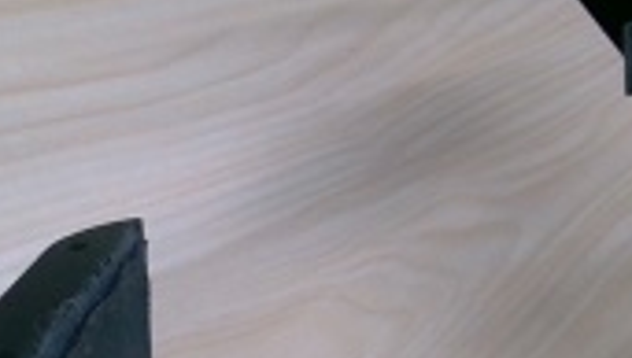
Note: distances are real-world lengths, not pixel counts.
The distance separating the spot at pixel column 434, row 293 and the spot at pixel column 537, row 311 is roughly 5.8 centimeters.
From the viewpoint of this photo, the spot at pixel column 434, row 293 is 32.6 centimeters away.
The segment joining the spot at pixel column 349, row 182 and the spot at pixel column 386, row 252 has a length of 3.4 centimeters.
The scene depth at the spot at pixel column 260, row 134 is 32.4 centimeters.
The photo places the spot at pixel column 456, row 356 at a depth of 31.3 centimeters.
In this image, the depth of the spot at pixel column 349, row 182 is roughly 33.5 centimeters.
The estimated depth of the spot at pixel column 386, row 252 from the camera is 32.4 centimeters.
